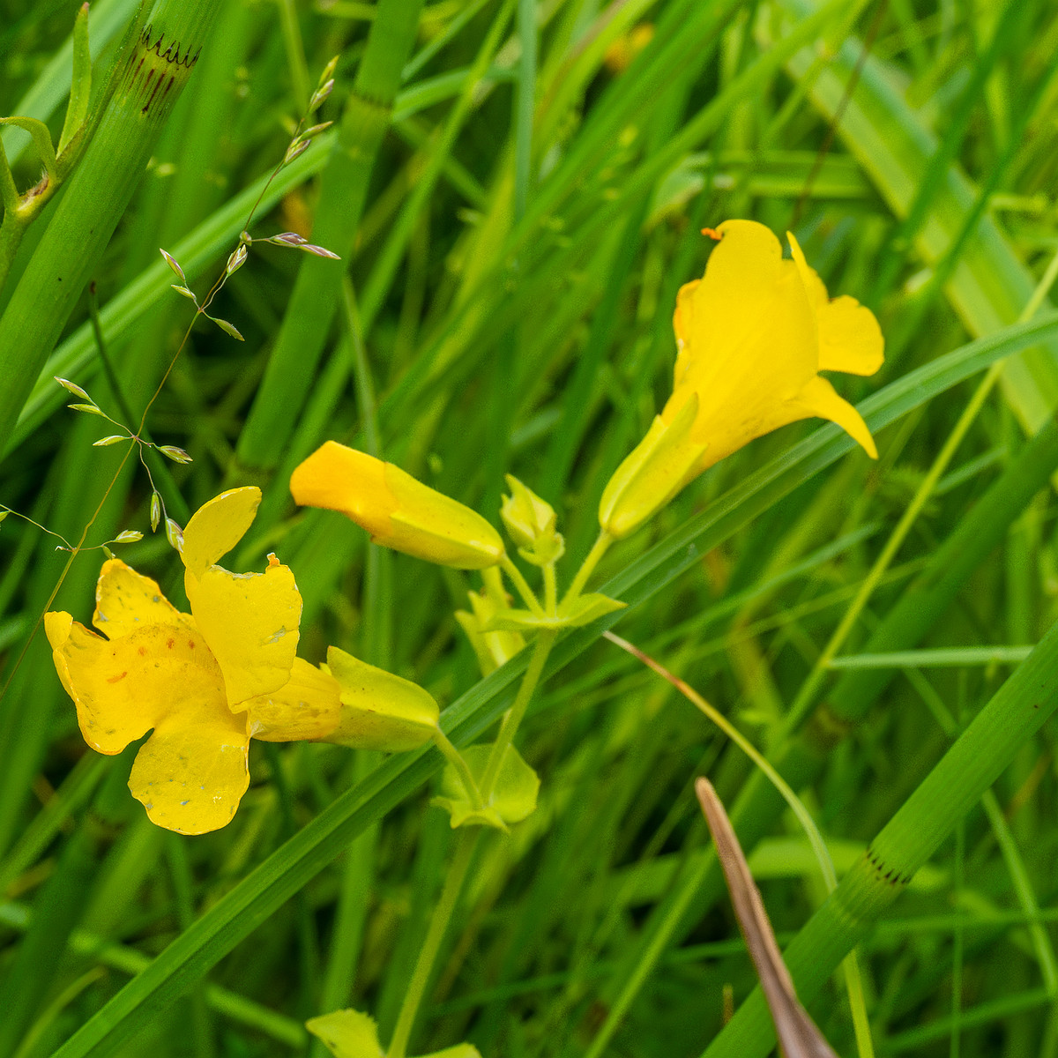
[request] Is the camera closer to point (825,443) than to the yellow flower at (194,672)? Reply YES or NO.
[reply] NO.
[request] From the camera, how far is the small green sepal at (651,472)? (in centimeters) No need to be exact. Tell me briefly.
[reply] Roughly 16 cm.
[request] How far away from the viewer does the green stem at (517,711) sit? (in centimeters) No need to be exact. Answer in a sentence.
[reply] I'd say 15 cm.
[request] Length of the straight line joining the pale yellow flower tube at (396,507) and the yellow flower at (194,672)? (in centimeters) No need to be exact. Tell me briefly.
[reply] 3 cm or so.
